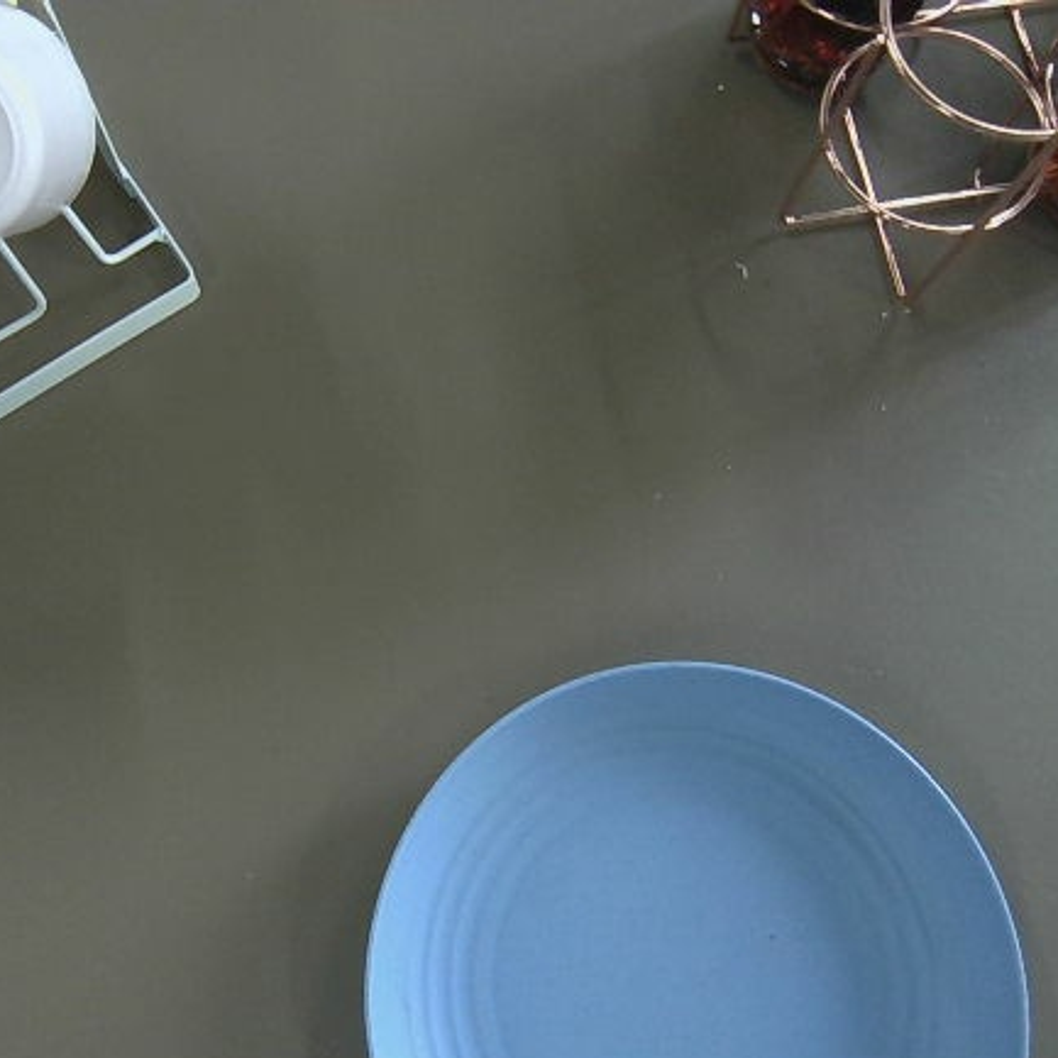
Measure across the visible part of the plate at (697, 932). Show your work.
Real size ≈ 22.4 cm
Opposite edges: (375, 917), (1015, 917)
Size in the image = 1015 - 375 = 640 px
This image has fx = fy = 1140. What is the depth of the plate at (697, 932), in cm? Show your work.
Distance from the camera = focal length · real size / size in the image = 1140 · 22.4 / 640 = 39.9 cm
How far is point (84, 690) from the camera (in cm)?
43.6
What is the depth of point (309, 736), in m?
0.433
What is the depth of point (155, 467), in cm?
45.5
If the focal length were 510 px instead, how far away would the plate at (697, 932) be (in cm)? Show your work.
Distance from the camera = focal length · real size / size in the image = 510 · 22.4 / 640 = 17.9 cm
